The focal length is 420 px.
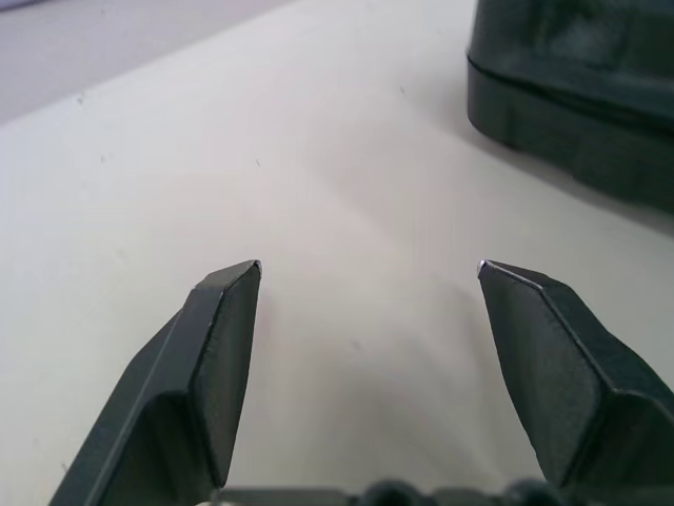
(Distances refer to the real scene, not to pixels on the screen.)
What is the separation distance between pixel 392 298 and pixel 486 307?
0.079ft

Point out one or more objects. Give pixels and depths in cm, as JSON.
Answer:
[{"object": "case", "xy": [590, 95], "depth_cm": 13.3}]

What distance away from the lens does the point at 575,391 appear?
6.4 centimetres

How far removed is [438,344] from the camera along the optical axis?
10.3cm

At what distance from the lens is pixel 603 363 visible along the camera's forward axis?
0.061 m

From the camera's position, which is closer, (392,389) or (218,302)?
(218,302)

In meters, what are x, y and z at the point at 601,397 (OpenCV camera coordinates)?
(0.038, 0.020, 0.059)

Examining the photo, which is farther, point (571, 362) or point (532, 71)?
point (532, 71)

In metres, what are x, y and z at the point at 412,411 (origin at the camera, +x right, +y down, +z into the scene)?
(0.017, 0.035, 0.093)

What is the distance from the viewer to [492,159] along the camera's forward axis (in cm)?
15.8

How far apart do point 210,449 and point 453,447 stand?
51 mm

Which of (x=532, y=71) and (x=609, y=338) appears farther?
(x=532, y=71)

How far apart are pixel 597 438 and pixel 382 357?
50mm

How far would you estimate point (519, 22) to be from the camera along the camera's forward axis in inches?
6.00

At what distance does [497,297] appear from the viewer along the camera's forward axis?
9.2 centimetres

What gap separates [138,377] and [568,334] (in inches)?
2.62

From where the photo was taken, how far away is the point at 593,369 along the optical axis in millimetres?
61

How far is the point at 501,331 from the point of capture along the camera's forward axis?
0.090 metres
